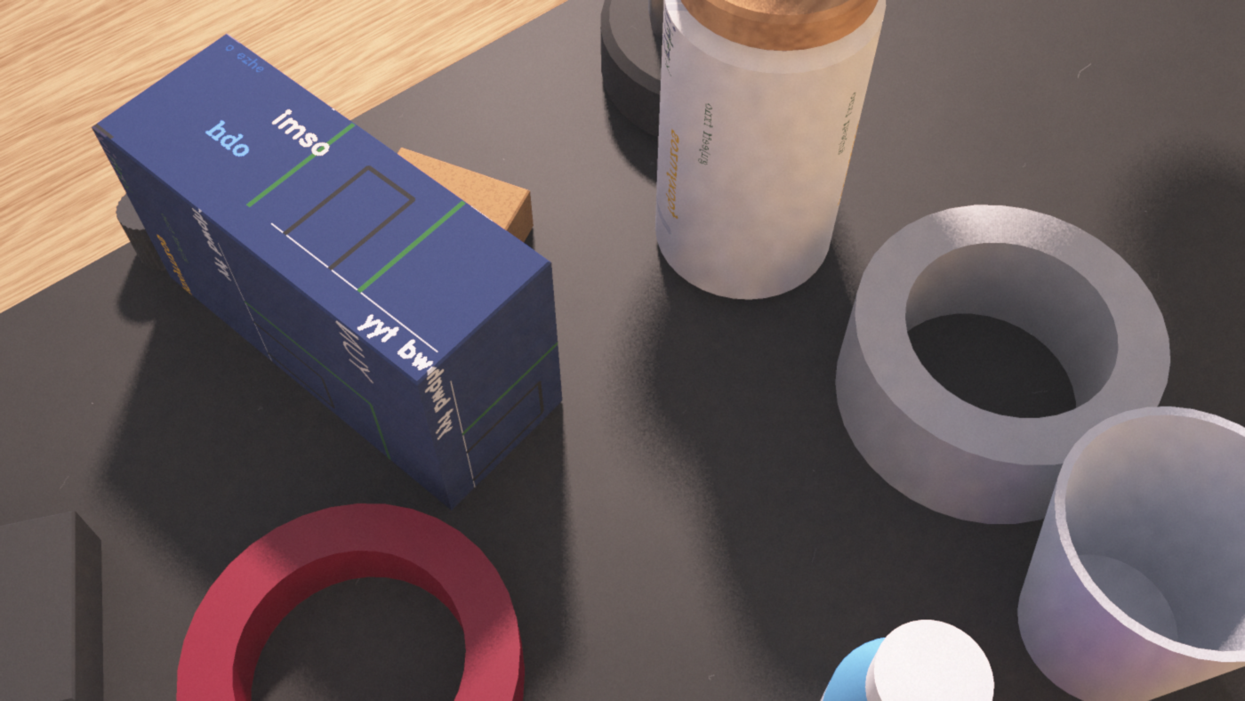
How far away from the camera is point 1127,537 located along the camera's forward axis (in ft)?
1.419

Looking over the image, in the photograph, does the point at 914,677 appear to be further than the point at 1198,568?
No

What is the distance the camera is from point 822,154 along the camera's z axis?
0.435 m

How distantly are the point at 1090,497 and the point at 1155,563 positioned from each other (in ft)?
0.147

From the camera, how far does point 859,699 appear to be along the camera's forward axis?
32.6 cm

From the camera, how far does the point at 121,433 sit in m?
0.474

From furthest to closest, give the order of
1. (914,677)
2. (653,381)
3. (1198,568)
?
(653,381) > (1198,568) > (914,677)

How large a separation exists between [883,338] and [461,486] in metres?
0.162

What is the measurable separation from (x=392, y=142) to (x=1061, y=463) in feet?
1.038

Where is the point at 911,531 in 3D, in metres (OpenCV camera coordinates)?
(0.106, 0.067, 0.453)

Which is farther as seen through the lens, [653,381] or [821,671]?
[653,381]

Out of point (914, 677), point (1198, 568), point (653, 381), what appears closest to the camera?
point (914, 677)

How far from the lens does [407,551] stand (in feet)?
1.387

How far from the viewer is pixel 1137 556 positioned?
437 mm

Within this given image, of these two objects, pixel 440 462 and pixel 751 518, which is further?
pixel 751 518

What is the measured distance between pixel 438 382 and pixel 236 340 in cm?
14.6

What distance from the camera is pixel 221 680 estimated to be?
0.399m

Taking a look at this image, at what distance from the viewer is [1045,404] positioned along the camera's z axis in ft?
1.582

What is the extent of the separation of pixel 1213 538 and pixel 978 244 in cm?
13.2

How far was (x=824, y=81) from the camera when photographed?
401 millimetres

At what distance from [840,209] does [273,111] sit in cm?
24.0

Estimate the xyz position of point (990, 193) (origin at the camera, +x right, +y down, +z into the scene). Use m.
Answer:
(0.161, -0.069, 0.539)

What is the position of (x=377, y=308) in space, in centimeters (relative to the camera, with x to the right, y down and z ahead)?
(-7.9, -1.4, 39.4)
